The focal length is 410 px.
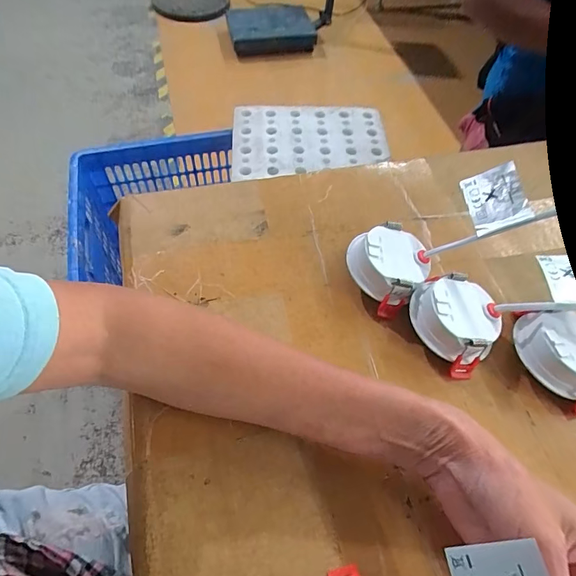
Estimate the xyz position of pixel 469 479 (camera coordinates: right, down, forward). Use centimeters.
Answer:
(9.9, 10.4, 22.3)

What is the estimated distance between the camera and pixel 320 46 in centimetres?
205.3

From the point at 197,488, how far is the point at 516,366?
0.837 ft

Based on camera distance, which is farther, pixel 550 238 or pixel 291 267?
pixel 550 238

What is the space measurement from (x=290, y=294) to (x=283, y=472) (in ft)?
0.456

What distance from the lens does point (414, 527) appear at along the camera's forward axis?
26.0cm

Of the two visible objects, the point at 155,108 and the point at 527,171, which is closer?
the point at 527,171

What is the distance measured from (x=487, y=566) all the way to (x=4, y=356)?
9.18 inches

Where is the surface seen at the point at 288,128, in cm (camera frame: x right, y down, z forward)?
(0.2, -39.0, 100.3)

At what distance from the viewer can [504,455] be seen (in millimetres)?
224

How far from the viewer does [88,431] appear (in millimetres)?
1036

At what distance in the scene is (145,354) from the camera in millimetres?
238

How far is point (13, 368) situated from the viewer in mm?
190

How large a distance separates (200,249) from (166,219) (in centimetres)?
5.1

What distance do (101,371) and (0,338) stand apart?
0.061 meters

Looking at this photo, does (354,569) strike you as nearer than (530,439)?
Yes

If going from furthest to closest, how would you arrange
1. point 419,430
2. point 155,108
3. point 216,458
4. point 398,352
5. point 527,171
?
point 155,108 → point 527,171 → point 398,352 → point 216,458 → point 419,430

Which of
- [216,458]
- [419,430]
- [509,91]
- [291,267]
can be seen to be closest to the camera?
[419,430]

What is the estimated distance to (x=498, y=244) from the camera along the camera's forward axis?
386 millimetres

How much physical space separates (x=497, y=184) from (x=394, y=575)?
0.936 ft

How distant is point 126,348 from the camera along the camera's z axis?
0.236 meters

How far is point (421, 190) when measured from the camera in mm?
413

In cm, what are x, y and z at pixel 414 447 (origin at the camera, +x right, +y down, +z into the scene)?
(7.4, 9.4, 24.1)
